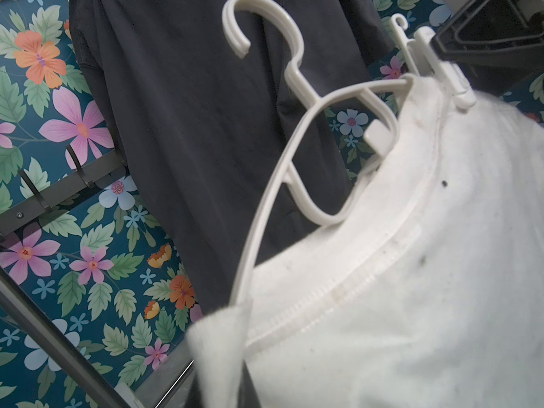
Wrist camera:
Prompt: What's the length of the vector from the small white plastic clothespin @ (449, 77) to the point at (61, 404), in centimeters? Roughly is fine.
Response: Looks like 69 centimeters.

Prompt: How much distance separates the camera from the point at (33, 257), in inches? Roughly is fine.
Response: Depth: 16 inches.

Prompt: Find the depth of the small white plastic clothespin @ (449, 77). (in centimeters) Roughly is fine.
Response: It's roughly 20 centimeters from the lens.

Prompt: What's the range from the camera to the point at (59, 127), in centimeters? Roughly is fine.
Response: Roughly 43 centimeters from the viewpoint.

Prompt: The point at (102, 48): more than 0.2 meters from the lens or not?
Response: Yes.

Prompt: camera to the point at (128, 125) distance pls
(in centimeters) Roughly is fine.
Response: That's 41 centimeters.

